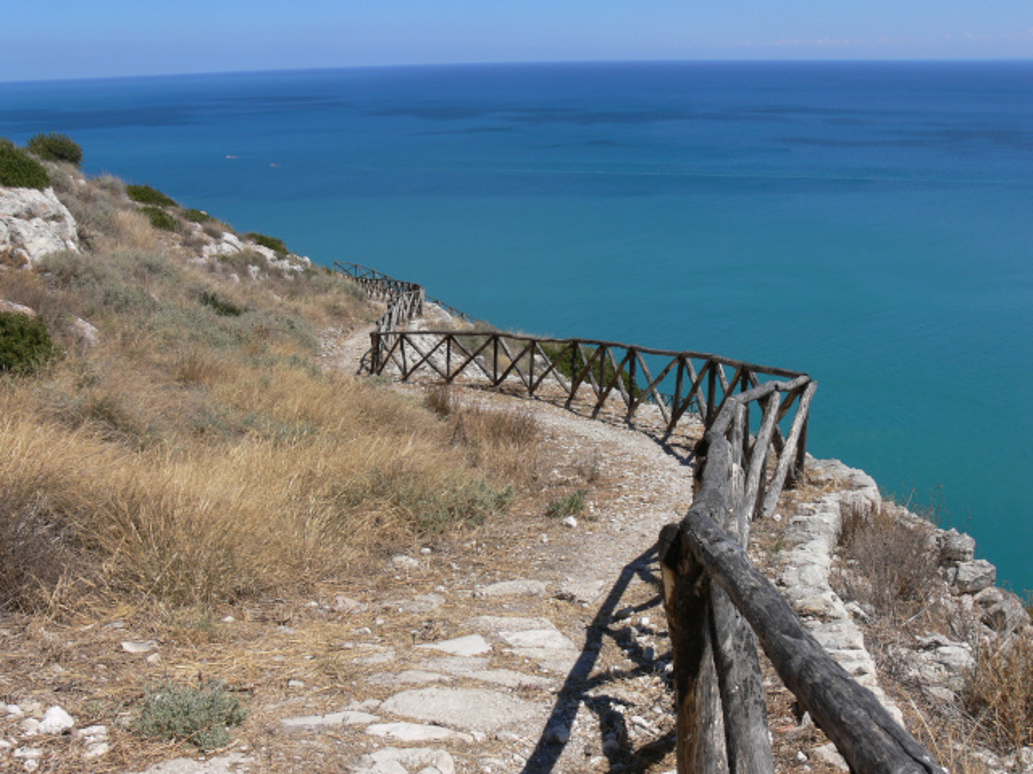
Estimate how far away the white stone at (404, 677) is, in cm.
360.5
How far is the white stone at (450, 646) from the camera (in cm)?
403.5
